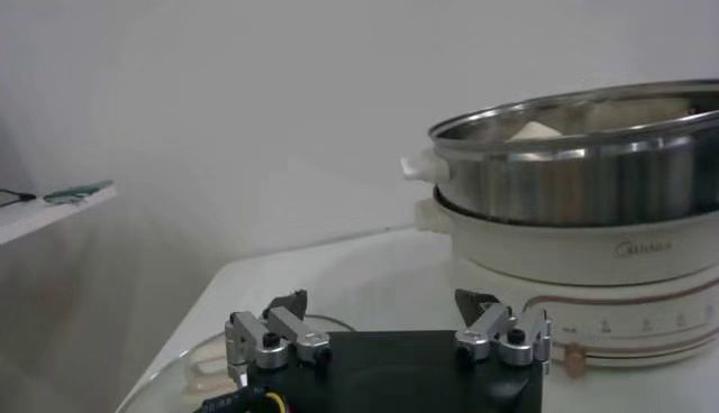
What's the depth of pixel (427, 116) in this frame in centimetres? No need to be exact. 68
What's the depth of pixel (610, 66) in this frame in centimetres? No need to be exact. 66
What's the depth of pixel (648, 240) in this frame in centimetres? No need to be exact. 28
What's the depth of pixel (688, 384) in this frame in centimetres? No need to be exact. 31
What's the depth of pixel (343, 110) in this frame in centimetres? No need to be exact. 67
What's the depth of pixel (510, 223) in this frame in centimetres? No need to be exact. 32
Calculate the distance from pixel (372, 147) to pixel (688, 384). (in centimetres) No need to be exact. 54
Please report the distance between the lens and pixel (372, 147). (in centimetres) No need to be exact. 70
